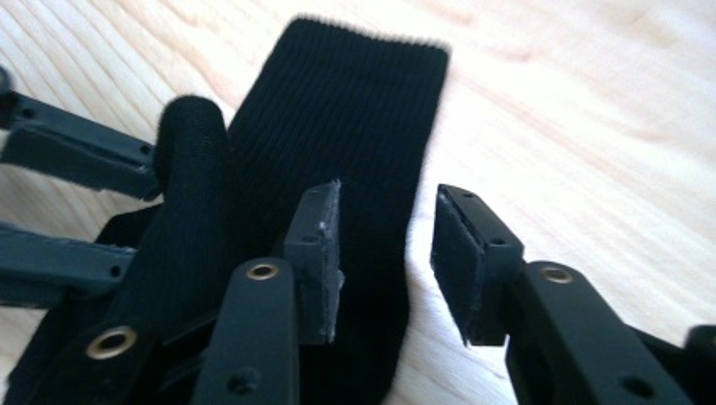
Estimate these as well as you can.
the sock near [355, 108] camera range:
148mm
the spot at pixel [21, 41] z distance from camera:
154mm
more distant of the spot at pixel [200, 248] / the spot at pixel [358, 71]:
the spot at pixel [358, 71]
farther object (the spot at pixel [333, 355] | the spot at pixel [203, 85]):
the spot at pixel [203, 85]
